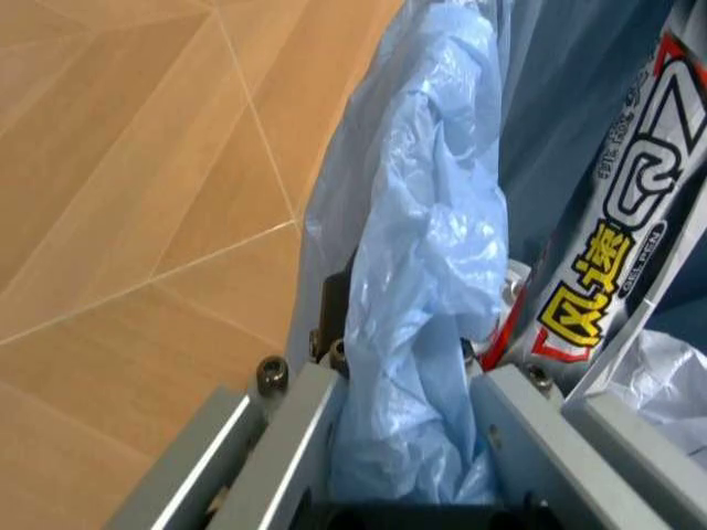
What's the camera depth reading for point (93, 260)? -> roughly 484 millimeters
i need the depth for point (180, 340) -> roughly 461 millimeters
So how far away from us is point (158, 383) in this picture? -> roughly 438 millimeters
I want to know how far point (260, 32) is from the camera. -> roughly 706 millimeters
